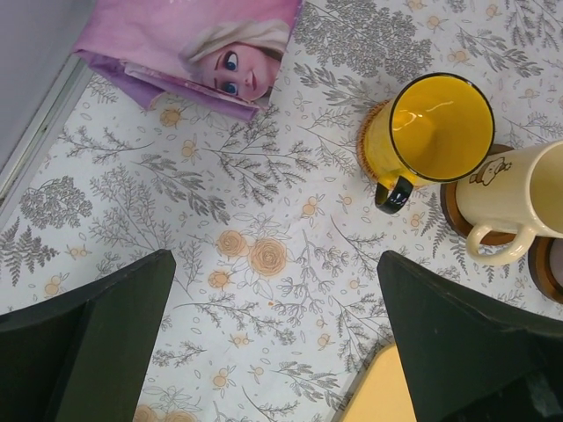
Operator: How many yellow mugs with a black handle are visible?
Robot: One mug.
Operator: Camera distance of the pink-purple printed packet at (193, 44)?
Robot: 31.9 cm
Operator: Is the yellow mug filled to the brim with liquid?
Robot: No, the yellow mug is not filled to the brim.
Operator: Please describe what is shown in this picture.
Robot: Two dark gripper fingers extend over a white surface with a floral and leaf pattern, on which there are a yellow mug with a black handle, a cream mug, round coasters, a pink and purple item printed with a cartoon face, and a partly visible pale yellow object.
